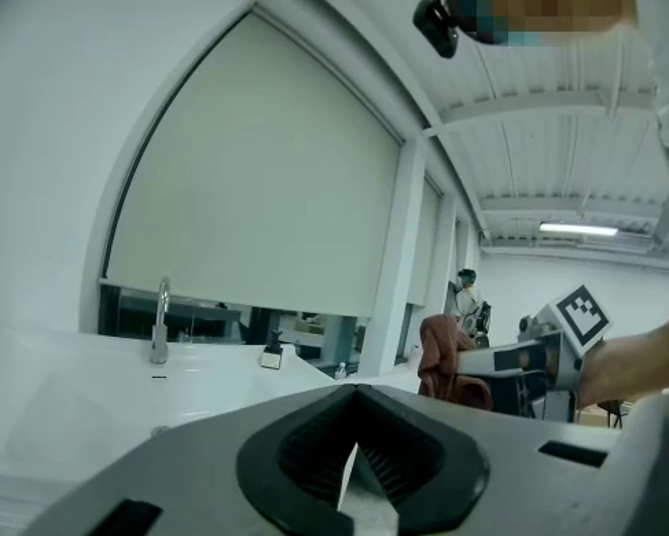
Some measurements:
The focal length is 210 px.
(1) How far apart are the spot at pixel (x=227, y=147) and the spot at pixel (x=465, y=206) in real space, point to point?
Solution: 3.03 m
(2) Looking at this photo, what's the depth of the spot at pixel (x=506, y=358)?
Solution: 0.16 m
(3) Are the camera and the spot at pixel (x=407, y=268) separated by more than 3 m? Answer yes or no.
Solution: no
(4) I want to know how far the spot at pixel (x=448, y=238) is from the camera.
Solution: 2.27 m
(5) Which of the spot at pixel (x=465, y=206) or the spot at pixel (x=227, y=147) is the shorter distance from the camera?
Solution: the spot at pixel (x=227, y=147)
(6) How far does the spot at pixel (x=407, y=268) sit from the spot at pixel (x=448, y=238)?
Solution: 1.12 m
(7) Guess how far the spot at pixel (x=478, y=209) is from the lens.
Solution: 2.66 m
